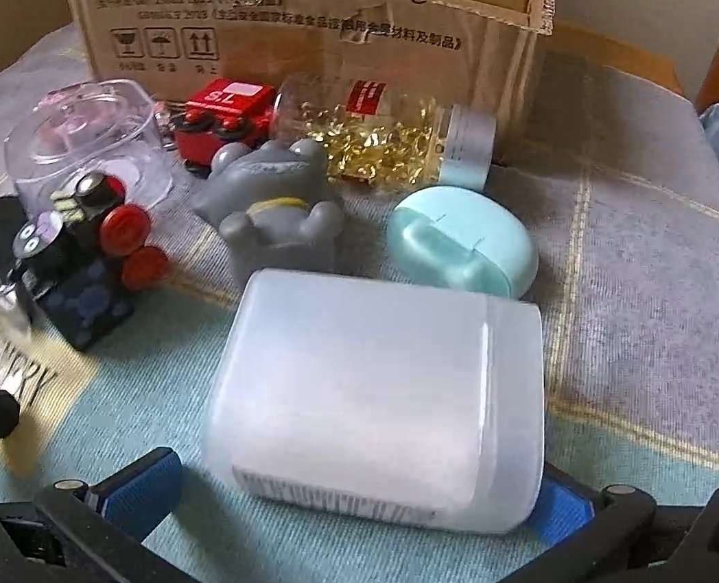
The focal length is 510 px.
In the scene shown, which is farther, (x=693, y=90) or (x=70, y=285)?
(x=693, y=90)

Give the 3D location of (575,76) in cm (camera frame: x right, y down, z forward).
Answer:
(15.6, -15.9, 32.6)

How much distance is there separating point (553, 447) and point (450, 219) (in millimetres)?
89

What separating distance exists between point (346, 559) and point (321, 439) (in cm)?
4.3

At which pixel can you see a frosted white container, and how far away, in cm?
[373, 394], 12.4 cm

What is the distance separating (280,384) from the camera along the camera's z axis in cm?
12.5

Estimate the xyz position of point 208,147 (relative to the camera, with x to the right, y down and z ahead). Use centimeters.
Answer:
(-6.8, -6.6, 21.9)

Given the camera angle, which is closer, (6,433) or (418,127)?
(6,433)

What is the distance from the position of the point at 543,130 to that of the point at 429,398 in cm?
21.0

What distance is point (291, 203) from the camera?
171mm

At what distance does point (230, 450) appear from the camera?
0.390 ft

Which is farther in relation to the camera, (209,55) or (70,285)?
(209,55)

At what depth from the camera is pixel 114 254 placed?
0.525 feet

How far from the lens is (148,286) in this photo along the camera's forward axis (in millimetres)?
190

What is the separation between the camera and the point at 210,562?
128mm

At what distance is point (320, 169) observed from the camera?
0.186 metres

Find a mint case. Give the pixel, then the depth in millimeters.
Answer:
[462, 244], 180 millimeters

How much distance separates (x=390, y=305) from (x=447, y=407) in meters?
0.032

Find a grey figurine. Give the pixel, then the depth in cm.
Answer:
(269, 204), 17.0 cm

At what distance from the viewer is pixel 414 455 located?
0.380 ft
